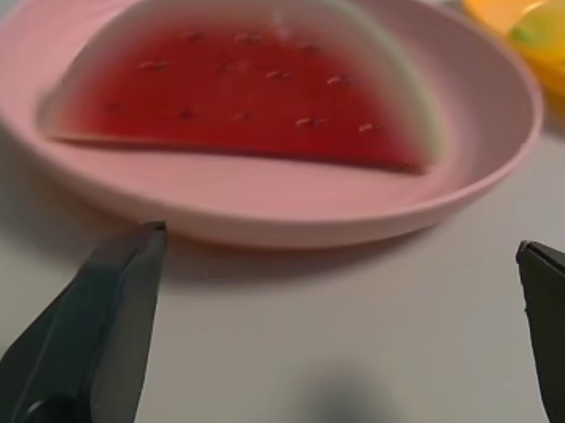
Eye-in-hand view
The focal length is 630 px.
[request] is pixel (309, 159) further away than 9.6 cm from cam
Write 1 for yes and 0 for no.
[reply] 1
